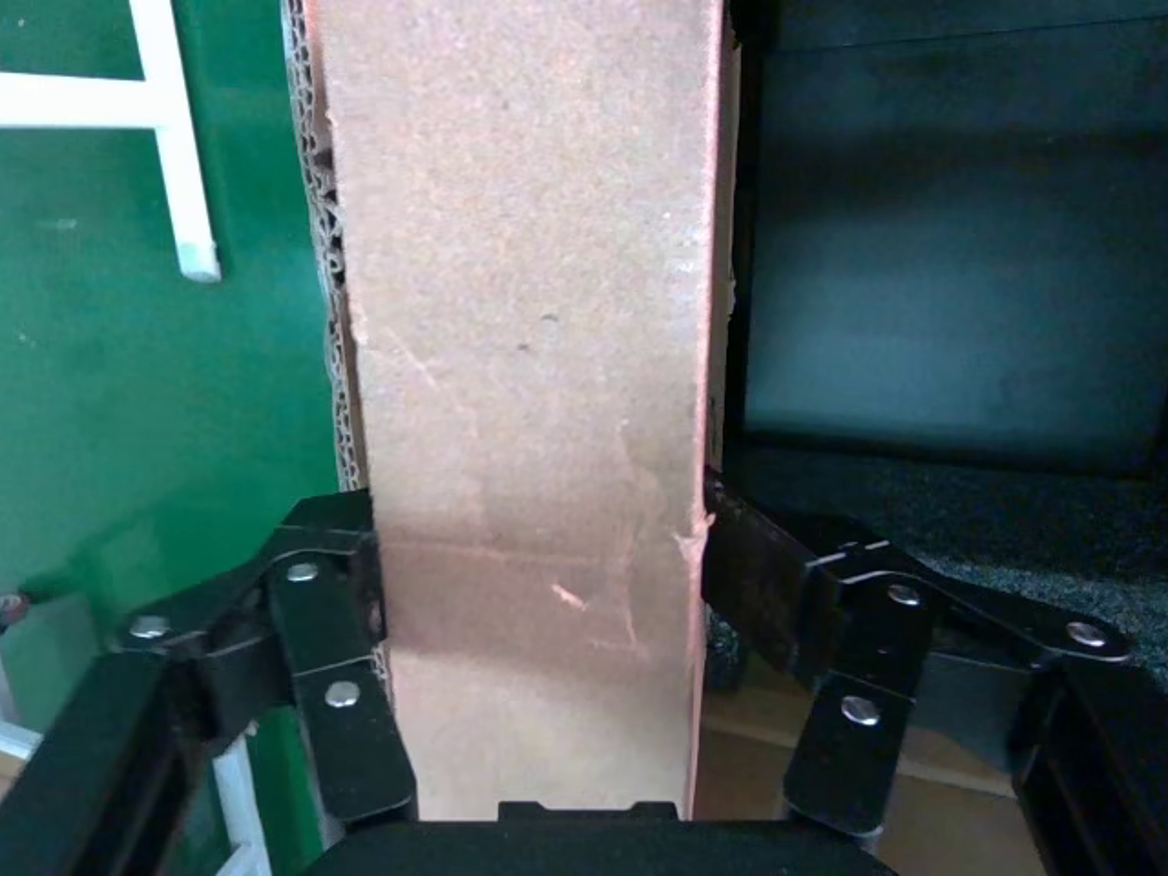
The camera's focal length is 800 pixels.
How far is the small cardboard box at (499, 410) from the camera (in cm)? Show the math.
Physical size ≈ 5.5 cm
Opposite edges: (362, 410), (705, 410)
Size in pixels = 705 - 362 = 343 px
Distance from the camera = focal length × physical size / size in pixels = 800 × 5.5 / 343 = 12.8 cm
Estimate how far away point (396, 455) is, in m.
0.133
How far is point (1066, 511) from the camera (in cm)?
31.6
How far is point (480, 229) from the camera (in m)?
0.120
